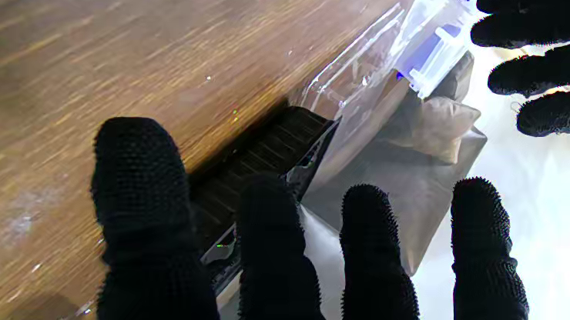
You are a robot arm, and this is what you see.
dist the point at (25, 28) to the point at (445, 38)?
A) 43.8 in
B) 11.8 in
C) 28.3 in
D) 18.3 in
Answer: D
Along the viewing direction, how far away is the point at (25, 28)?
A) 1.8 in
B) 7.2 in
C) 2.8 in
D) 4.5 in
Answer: D
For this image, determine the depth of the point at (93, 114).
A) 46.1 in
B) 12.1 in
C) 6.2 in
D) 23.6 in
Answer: C
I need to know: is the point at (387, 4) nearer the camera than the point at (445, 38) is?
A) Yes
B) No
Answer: A
